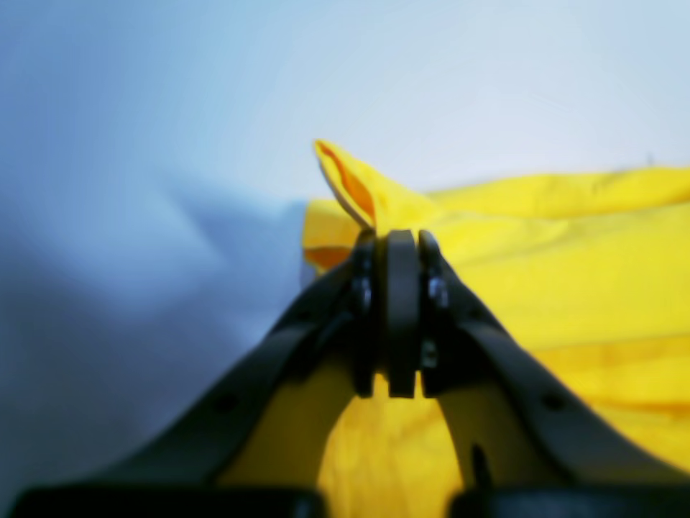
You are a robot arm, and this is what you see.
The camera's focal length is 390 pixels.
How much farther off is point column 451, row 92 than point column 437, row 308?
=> About 12.5 cm
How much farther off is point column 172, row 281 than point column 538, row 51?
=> About 3.5 cm
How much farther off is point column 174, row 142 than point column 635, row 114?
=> About 6.9 cm
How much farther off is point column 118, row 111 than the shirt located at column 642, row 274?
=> About 10.6 cm
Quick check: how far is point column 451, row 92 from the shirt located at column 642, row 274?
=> About 13.5 cm
